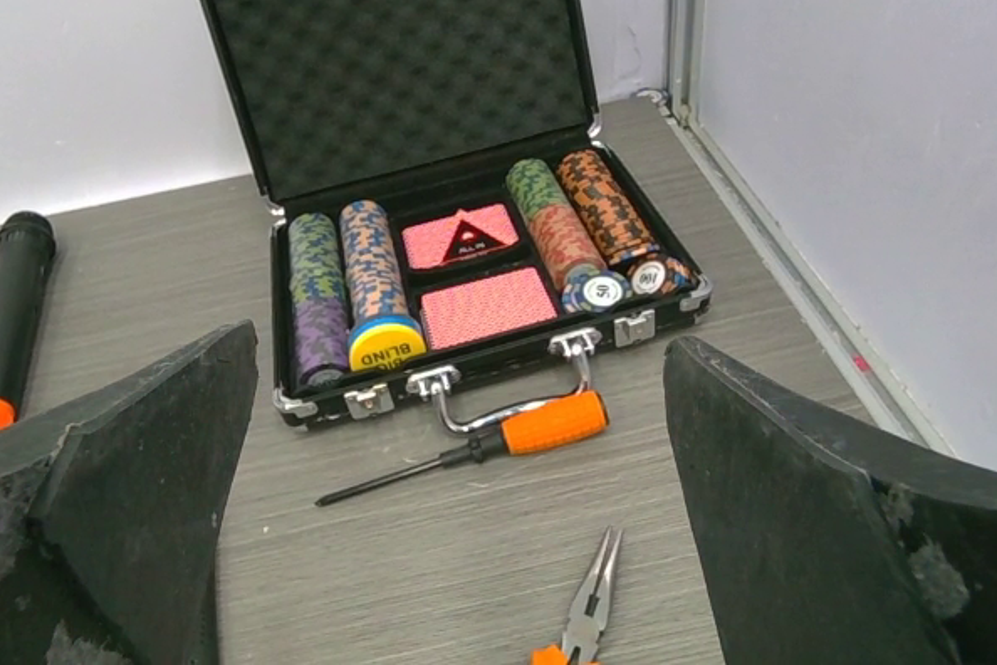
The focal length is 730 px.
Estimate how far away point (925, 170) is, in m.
0.421
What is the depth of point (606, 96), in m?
0.776
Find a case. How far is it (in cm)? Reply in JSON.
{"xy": [400, 26], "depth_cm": 59.4}
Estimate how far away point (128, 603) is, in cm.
9.6
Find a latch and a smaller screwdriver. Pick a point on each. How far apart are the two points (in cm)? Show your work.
Latch: pixel (636, 324), depth ≈ 47.6 cm
Smaller screwdriver: pixel (568, 420), depth ≈ 44.0 cm
Difference in the image plane ≈ 7.4 cm
Depth difference = 47.6 - 44.0 = 3.6 cm
Straight-line distance = √(difference in the image plane² + depth difference²) = √(7.4² + 3.6²) = 8.2 cm
